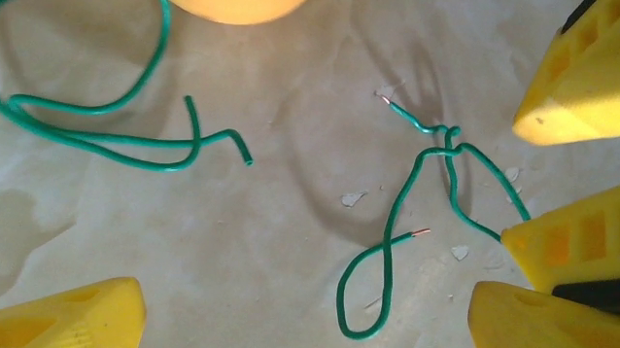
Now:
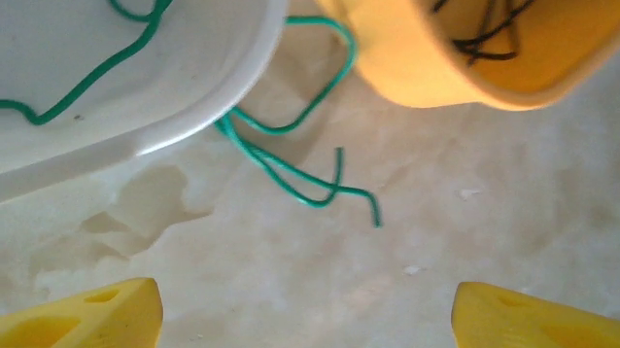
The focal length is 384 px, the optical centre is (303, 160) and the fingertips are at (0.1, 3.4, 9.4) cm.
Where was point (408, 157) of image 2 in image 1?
[294, 79]
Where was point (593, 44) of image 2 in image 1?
out of view
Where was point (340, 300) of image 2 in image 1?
[270, 265]
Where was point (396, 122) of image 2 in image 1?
[263, 47]
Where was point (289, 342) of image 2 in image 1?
[223, 331]
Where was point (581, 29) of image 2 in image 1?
out of view
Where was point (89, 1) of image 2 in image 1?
out of view
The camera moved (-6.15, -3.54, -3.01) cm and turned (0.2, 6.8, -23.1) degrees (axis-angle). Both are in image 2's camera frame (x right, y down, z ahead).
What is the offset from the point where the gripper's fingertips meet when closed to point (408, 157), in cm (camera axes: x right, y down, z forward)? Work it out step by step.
Match in image 1: (294, 79)
Lens distortion: small
Without the rotation = (294, 79) rotated by (-0.2, -6.8, 23.1) degrees = (282, 74)
Parallax in x = 282 - 408 = -126 px
Pixels from centre = 282 - 303 = -21 px
Depth = (focal length * move right - pixels from centre * move ahead) / parallax = (384 * (-6.15) - (-21) * (-3.01)) / (-126) = (-2361.6 - 63.21) / (-126) = -2424.81 / (-126) = 19.2 cm
Right of the camera = (x - centre x) * depth / focal length = (408 - 303) * 19.2 / 384 = 5.2 cm
Down from the camera = (y - centre y) * depth / focal length = (157 - 160) * 19.2 / 384 = -0.1 cm
From the fingertips = (right, down, depth) - fingertips = (5.2, -0.1, 19.2) - (0.1, 3.4, 9.4) = (5.1, -3.5, 9.8) cm
Would the fingertips close on that exact spot? no
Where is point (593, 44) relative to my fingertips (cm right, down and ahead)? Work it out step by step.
Match in image 1: out of view, so can't triangulate
Depth ≈ 15.9 cm
Right of the camera ≈ 12.2 cm
Down from the camera ≈ -4.9 cm
From the fingertips = (right, down, depth) - fingertips = (12.2, -4.9, 15.9) - (0.1, 3.4, 9.4) = (12.1, -8.3, 6.5) cm
Would the fingertips close on that exact spot? no
